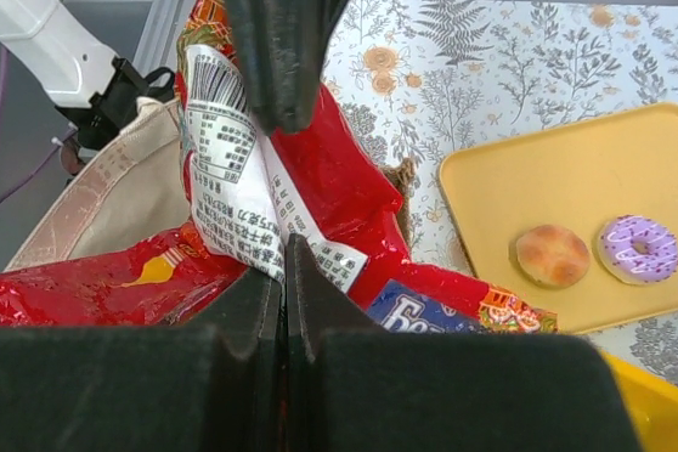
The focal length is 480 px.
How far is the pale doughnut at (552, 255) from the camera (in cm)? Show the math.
True size ≈ 6.4 cm
Edge pixels: (530, 278), (574, 233)
Apparent size = sqrt((574 - 530)^2 + (278 - 233)^2) = 63 px
Depth = focal length * true size / apparent size = 480 * 6.4 / 63 = 48.8 cm
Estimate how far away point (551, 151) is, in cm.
54.7
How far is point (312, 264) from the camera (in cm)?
11.6
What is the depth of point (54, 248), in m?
0.311
